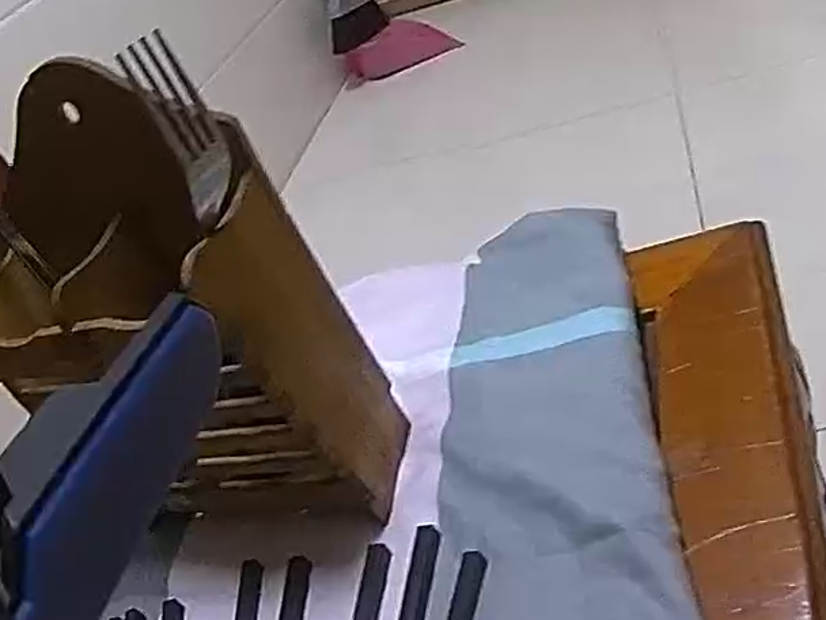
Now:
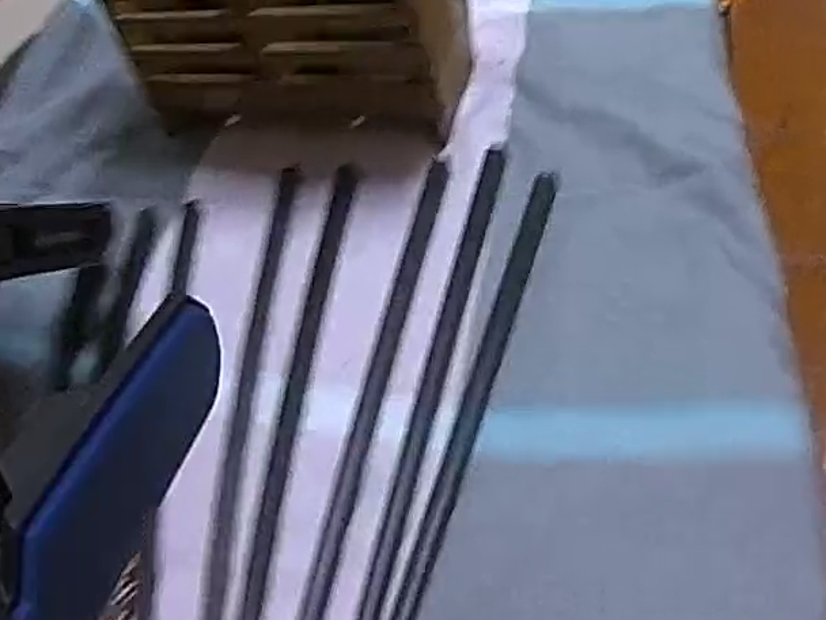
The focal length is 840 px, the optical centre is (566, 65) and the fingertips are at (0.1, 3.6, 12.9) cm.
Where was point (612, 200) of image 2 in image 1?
[536, 568]
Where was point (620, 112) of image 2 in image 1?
[538, 475]
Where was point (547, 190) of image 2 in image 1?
[475, 567]
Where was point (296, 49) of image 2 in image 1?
[224, 462]
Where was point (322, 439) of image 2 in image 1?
out of view
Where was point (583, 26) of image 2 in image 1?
[501, 378]
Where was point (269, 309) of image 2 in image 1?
out of view
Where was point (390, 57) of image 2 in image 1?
[305, 464]
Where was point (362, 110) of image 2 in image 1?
[301, 504]
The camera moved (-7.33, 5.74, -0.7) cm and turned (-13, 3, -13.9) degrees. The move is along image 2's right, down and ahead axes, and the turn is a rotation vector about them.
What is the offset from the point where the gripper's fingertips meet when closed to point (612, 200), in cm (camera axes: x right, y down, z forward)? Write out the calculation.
Match in image 1: (536, 568)
Lens distortion: too large to triangulate
Depth ≈ 28.2 cm
Right of the camera = (x - centre x) * depth / focal length = (612 - 566) * 28.2 / 840 = 1.5 cm
Down from the camera = (y - centre y) * depth / focal length = (200 - 65) * 28.2 / 840 = 4.5 cm
From the fingertips = (right, down, depth) - fingertips = (1.5, 4.5, 28.2) - (0.1, 3.6, 12.9) = (1.4, 0.9, 15.3) cm
Would closing now pinch that exact spot? no
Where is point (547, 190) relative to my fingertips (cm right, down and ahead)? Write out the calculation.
Match in image 1: (475, 567)
Lens distortion: too large to triangulate
Depth ≈ 29.0 cm
Right of the camera = (x - centre x) * depth / focal length = (547 - 566) * 29.0 / 840 = -0.7 cm
Down from the camera = (y - centre y) * depth / focal length = (190 - 65) * 29.0 / 840 = 4.3 cm
From the fingertips = (right, down, depth) - fingertips = (-0.7, 4.3, 29.0) - (0.1, 3.6, 12.9) = (-0.8, 0.7, 16.1) cm
Would closing now pinch that exact spot? no
